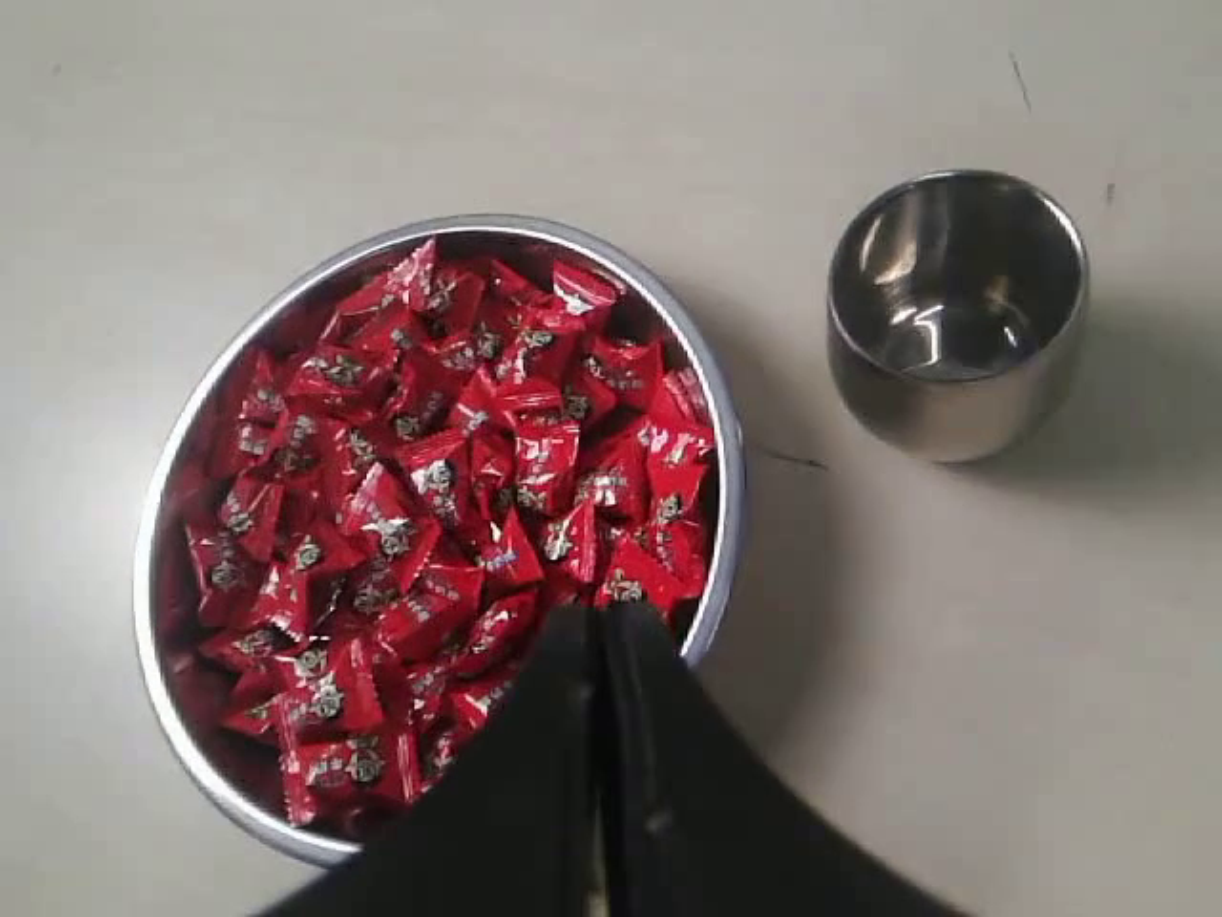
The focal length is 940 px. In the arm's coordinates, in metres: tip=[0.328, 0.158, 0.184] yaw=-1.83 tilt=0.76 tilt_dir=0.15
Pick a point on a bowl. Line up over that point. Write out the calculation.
Bowl: pixel (652, 310)
Going straight down, the gripper lands at: (816, 714)
Offset right in the picture ≈ -0.045 m
Offset up in the picture ≈ 0.135 m
Picture right, in the arm's axes = (cos(yaw), sin(yaw)) = (cos(-1.83), sin(-1.83)) = (-0.256, -0.967)
Picture up, in the arm's axes = (-sin(yaw), cos(yaw)) = (0.967, -0.256)
Move = offset right * picture right + offset up * picture up = -0.045 * (-0.256, -0.967) + 0.135 * (0.967, -0.256) = (0.142, 0.009) m
New position = tip + move = (0.328, 0.158) + (0.142, 0.009) = (0.470, 0.167) m
Distance to move = sqrt(0.142^2 + 0.009^2) = 0.142 m
Lined up to begin with (within 0.02 m)? 0.142 >= 0.02, so no
